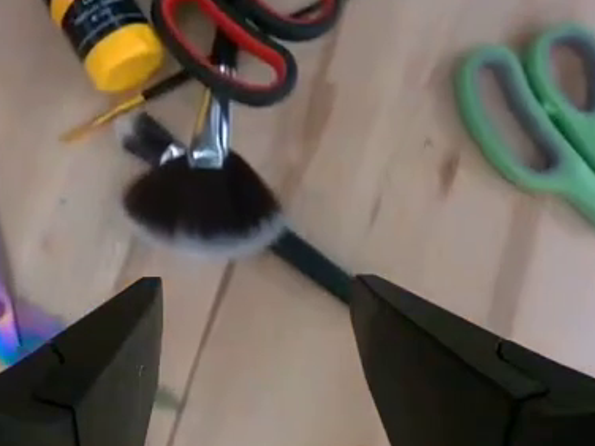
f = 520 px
> What is the full left/right, up/down, forward/back move of the jaws toward the red scissors located at x=231, y=0? Roughly is fine.
0 inches to the left, 3 inches up and 6 inches forward in the gripper frame.
> Is the gripper's aim off the dark fan brush located at x=200, y=204 by no more than 1.8 inches? Reply YES or NO.
YES
> How far ahead of your fingertips is the dark fan brush located at x=200, y=204, counting only the way the gripper faces? Roughly is fine.
Estimated 4 inches.
